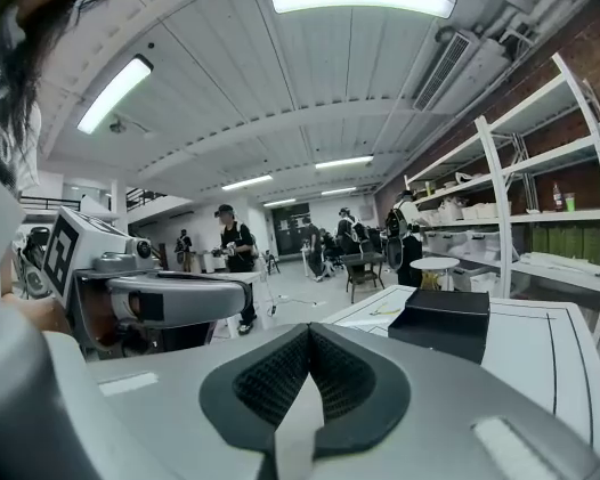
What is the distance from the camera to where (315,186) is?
16.275 feet

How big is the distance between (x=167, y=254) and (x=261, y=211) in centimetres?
346.6

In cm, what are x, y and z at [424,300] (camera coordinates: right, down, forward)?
(39.0, 19.3, 45.1)

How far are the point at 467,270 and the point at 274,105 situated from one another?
320.6 cm

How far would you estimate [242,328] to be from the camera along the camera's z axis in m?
1.990

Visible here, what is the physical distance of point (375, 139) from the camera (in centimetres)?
308.4

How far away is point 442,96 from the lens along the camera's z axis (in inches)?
53.75

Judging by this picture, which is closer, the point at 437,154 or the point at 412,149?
the point at 437,154

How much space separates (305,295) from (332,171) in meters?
3.375

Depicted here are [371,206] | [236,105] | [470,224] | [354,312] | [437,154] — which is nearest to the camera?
[354,312]

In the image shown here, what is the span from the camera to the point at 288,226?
5212 millimetres

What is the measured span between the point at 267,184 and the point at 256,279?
3572 mm

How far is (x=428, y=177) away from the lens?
2532 millimetres

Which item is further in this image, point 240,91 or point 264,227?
point 264,227

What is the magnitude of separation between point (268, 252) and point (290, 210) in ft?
4.779

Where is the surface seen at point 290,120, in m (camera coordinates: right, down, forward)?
(-0.157, -1.723, 2.183)

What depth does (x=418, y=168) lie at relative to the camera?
11.085 feet

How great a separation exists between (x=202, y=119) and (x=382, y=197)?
5.405 metres

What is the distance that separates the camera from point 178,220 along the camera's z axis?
16.100 ft

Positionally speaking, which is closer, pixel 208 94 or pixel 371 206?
pixel 208 94

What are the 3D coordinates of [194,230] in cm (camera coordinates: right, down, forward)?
(-325.5, -27.1, 489.8)

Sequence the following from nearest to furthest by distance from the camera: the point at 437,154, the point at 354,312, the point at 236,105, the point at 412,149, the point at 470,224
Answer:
1. the point at 354,312
2. the point at 470,224
3. the point at 236,105
4. the point at 437,154
5. the point at 412,149

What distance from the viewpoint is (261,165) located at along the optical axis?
12.598ft
